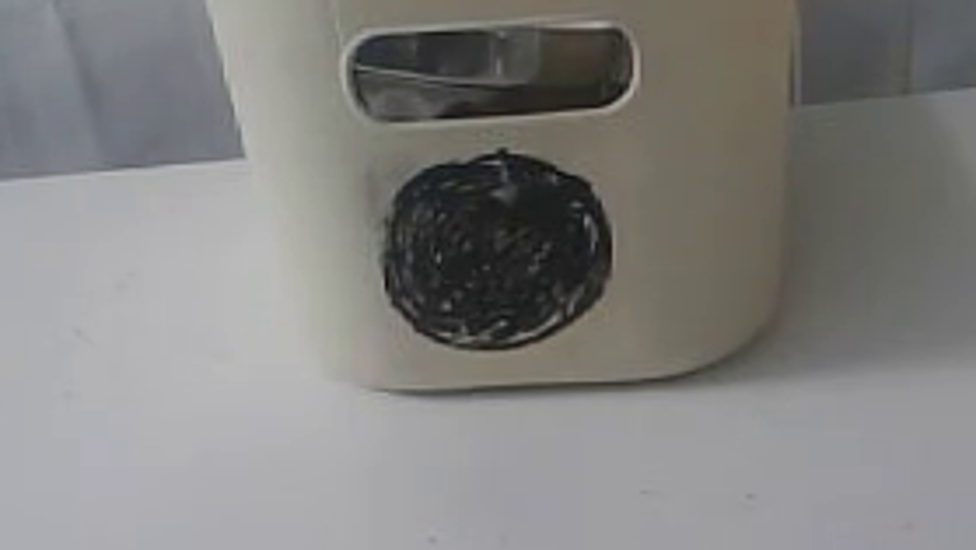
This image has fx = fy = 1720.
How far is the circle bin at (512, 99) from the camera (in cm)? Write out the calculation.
Real size ≈ 15.7 cm
Edges: (228, 82), (793, 48)
Size in pixels = √((793 - 228)² + (82 - 48)²) = 566 px
Depth = focal length × real size / size in pixels = 1720 × 15.7 / 566 = 47.7 cm
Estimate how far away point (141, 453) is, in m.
0.52
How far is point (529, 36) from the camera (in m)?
0.46
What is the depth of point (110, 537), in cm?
48.3
